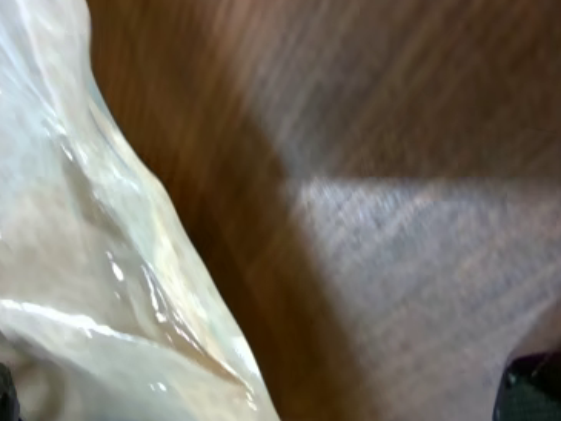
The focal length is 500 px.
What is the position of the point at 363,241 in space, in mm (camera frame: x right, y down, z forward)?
(17, 6, 103)

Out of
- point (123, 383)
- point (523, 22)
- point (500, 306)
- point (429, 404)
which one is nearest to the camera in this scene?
point (523, 22)

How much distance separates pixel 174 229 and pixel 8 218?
50 millimetres

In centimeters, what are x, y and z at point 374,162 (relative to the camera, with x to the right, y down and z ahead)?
(1.7, -0.9, 9.3)

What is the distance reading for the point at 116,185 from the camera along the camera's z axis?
0.395 feet

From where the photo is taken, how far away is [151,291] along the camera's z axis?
125 mm

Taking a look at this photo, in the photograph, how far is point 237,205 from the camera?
0.392 feet

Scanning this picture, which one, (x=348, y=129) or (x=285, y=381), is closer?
(x=348, y=129)

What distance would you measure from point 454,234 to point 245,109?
0.05 meters

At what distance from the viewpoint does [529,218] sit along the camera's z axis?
81 mm

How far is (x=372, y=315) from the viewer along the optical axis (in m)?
0.11

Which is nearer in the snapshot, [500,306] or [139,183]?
[500,306]

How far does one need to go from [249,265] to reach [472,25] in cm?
7.6

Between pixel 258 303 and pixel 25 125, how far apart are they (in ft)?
0.25

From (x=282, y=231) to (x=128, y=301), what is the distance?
0.150 feet

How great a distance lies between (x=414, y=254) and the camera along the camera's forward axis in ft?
0.32

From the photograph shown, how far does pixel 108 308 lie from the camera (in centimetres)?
12.9

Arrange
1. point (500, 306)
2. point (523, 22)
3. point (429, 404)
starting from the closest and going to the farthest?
point (523, 22) < point (500, 306) < point (429, 404)

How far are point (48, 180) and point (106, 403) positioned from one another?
6.7 cm

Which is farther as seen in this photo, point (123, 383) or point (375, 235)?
point (123, 383)

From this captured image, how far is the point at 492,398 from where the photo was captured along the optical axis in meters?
0.10

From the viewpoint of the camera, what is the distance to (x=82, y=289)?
13.0 centimetres

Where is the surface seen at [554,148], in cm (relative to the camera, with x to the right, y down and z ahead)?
(4.0, -0.9, 7.4)
